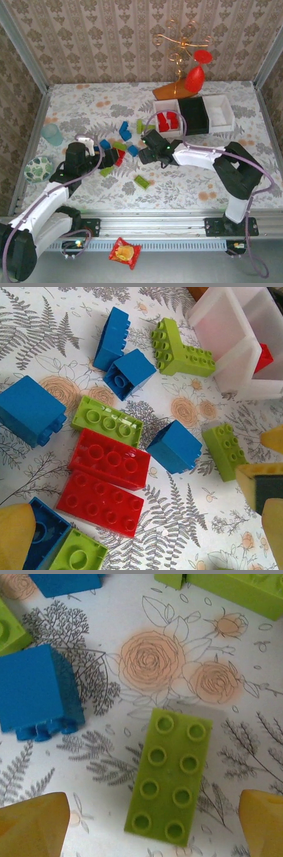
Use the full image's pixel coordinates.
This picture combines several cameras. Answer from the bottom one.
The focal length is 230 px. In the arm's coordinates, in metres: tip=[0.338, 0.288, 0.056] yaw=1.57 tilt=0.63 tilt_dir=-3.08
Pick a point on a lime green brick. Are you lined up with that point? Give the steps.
Lime green brick: at (170, 777)
Spot straight below the gripper: (155, 796)
Error right in the image ~ 0.008 m
Error up in the image ~ 0.009 m
Image right, in the arm's axes = (cos(yaw), sin(yaw)) = (cos(1.57), sin(1.57)) = (0.001, 1.000)
Image up, in the arm's axes = (-sin(yaw), cos(yaw)) = (-1.000, 0.001)
Move = error right * image right + error up * image up = 0.008 * (0.001, 1.000) + 0.009 * (-1.000, 0.001) = (-0.009, 0.008) m
New position = tip + move = (0.338, 0.288) + (-0.009, 0.008) = (0.329, 0.296) m
Length of the move = sqrt((-0.009)**2 + 0.008**2) = 0.012 m
Lined up (within 0.02 m)? 0.012 < 0.02, so yes
